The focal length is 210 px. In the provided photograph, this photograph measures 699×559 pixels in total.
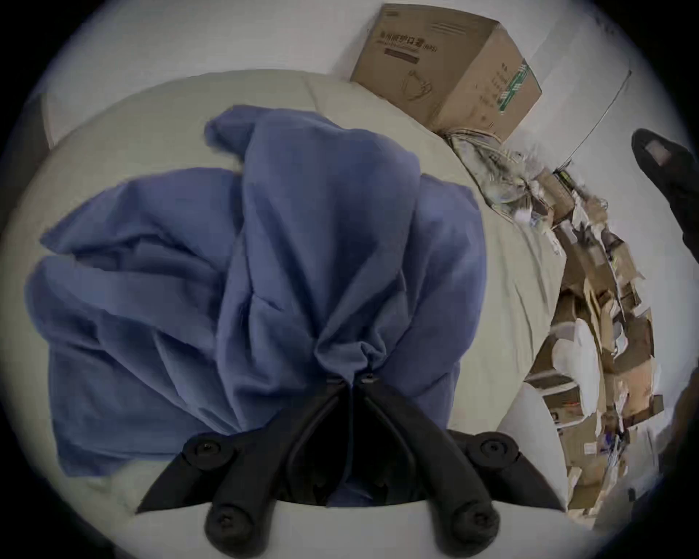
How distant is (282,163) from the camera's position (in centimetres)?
12.7

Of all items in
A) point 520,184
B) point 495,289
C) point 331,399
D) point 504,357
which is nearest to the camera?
point 331,399

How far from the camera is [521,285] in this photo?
24.4 cm

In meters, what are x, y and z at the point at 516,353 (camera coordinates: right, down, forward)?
(0.190, 0.083, 0.176)

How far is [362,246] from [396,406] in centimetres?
9.4

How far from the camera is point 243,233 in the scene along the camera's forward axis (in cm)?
12.3

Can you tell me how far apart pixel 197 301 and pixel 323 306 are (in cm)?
8.1

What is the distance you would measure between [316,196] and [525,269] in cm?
36.3

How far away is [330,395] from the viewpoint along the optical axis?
7.8 cm

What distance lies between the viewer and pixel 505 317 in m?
0.195

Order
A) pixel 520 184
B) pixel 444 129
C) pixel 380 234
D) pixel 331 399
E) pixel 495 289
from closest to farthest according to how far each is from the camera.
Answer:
pixel 331 399 < pixel 380 234 < pixel 495 289 < pixel 520 184 < pixel 444 129

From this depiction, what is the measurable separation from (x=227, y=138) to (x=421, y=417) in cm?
28.7

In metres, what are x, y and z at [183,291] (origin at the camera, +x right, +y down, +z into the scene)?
(-0.107, 0.007, 0.106)

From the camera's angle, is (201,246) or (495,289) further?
(495,289)

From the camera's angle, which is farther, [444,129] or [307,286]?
[444,129]

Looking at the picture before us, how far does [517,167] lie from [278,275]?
2.209 ft

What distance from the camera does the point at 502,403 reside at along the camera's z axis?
0.460 feet

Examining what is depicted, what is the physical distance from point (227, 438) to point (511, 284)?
12.91 inches

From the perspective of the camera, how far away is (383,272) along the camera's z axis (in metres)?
0.125

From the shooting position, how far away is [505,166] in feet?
1.340

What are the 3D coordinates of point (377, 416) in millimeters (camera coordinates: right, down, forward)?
(11, 51, 67)

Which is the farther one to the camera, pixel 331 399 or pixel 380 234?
pixel 380 234

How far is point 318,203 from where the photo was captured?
0.129m
